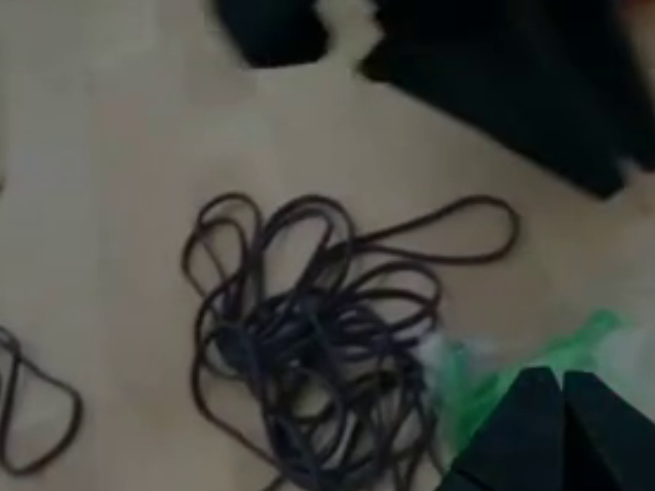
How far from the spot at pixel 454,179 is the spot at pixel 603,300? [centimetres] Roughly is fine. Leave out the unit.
8
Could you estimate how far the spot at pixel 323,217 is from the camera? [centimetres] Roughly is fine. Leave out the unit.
32
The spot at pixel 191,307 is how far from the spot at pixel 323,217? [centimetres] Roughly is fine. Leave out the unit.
6
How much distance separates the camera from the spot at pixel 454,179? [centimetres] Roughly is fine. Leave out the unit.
30
